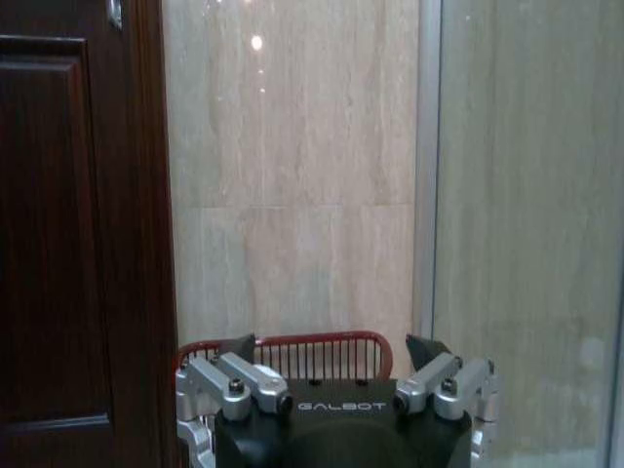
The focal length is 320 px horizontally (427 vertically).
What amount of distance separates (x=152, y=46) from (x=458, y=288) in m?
0.676

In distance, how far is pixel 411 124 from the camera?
0.608 metres

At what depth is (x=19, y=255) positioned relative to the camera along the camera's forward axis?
66.9 cm

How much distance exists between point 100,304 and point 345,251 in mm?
543

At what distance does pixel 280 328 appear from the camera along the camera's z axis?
0.626 metres

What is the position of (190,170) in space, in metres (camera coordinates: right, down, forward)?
(-0.229, -0.099, 0.587)

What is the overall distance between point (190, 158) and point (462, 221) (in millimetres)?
540

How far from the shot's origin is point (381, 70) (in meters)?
0.596

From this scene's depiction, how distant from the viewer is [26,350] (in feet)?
2.261

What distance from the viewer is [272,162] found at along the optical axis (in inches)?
23.47

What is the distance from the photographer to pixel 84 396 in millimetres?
706

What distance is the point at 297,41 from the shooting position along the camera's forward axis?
1.905ft

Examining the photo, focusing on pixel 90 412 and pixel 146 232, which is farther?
pixel 90 412

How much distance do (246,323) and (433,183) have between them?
41.1 centimetres

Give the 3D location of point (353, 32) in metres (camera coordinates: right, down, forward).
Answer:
(0.075, -0.293, 0.586)

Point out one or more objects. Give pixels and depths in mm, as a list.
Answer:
- hamper (288, 353): 622 mm
